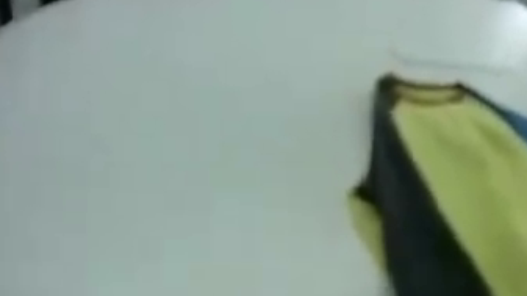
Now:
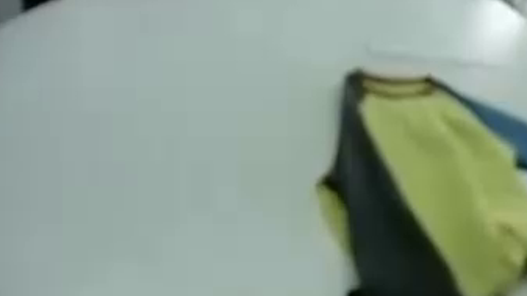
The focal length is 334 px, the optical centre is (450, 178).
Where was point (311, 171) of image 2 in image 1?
[343, 180]
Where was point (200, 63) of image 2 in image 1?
[225, 64]
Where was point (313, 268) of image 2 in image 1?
[346, 281]
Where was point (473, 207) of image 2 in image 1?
[509, 220]
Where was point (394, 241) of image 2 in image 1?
[431, 255]
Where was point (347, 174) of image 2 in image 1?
[382, 184]
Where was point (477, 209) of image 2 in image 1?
[513, 221]
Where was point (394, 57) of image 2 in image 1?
[424, 62]
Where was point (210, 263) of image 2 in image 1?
[236, 274]
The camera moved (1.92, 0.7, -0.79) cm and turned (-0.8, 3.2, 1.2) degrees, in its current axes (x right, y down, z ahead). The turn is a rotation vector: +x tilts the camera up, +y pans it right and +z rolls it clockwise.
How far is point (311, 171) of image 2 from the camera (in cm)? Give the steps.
In image 1: (343, 180)
Lens distortion: too large to triangulate
Depth ≈ 34.9 cm
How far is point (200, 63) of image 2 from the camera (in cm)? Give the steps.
In image 1: (225, 64)
Lens distortion: too large to triangulate
Depth ≈ 39.3 cm
